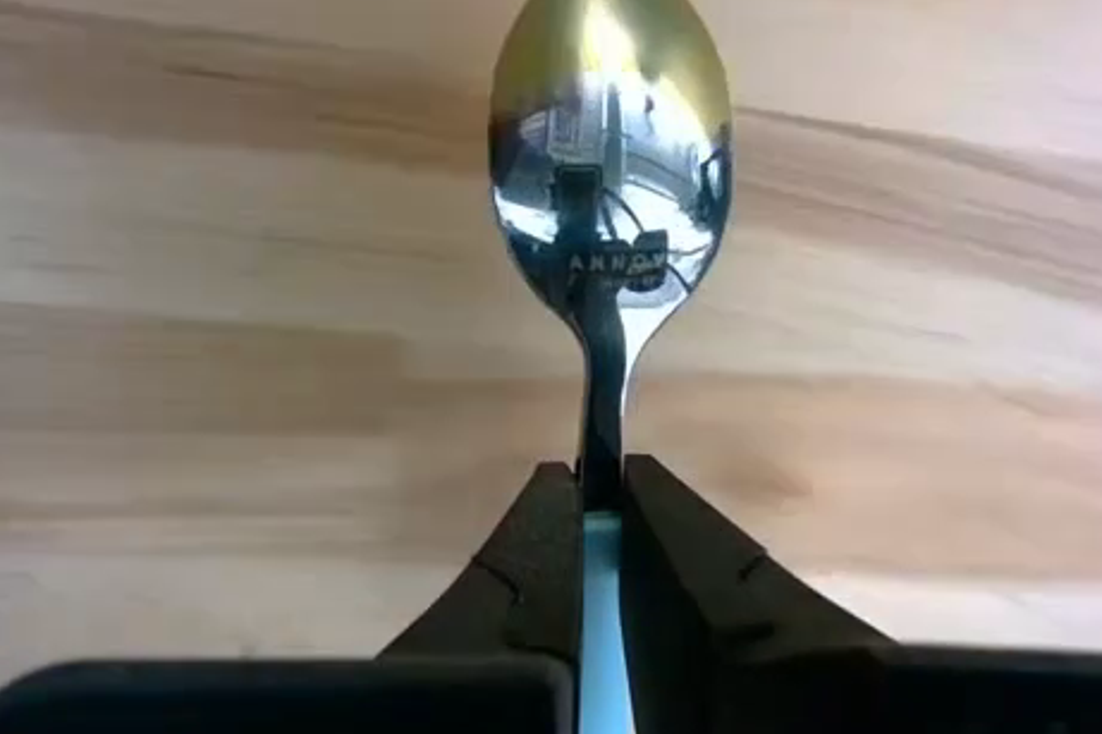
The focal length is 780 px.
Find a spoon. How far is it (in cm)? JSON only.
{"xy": [610, 94], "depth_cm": 9.5}
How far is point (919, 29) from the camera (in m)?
0.126
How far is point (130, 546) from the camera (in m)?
0.135
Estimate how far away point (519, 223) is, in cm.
10.0
